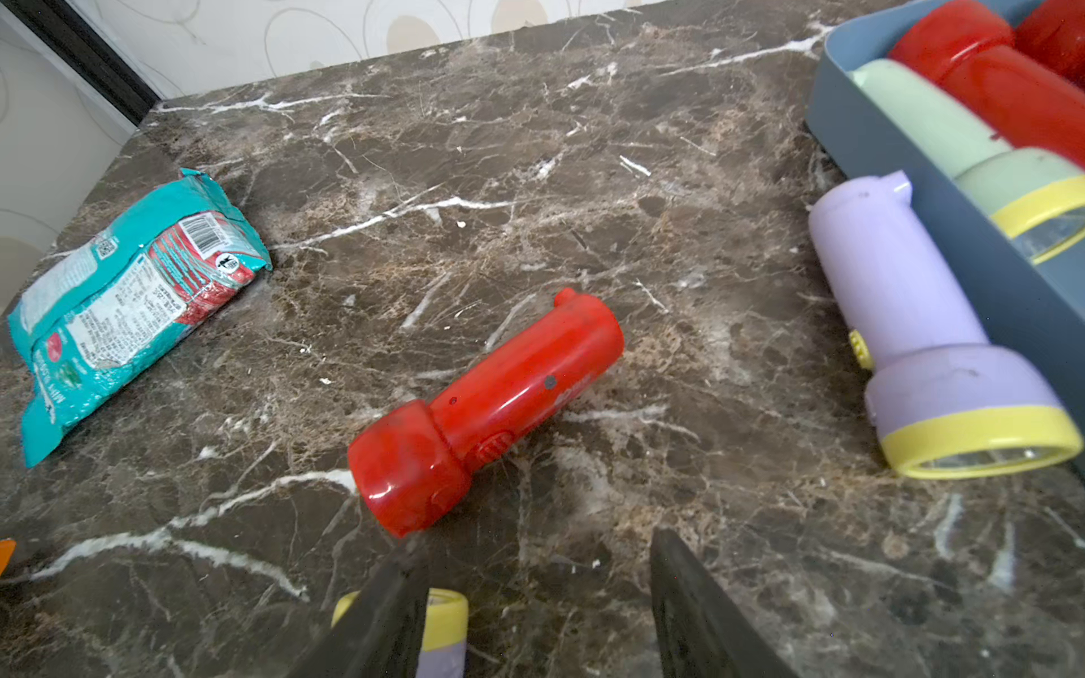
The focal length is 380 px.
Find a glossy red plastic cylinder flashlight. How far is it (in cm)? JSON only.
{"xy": [488, 411], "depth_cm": 15.2}
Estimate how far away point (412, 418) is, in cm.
14.9
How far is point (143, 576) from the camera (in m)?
0.180
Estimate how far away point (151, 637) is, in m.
0.168
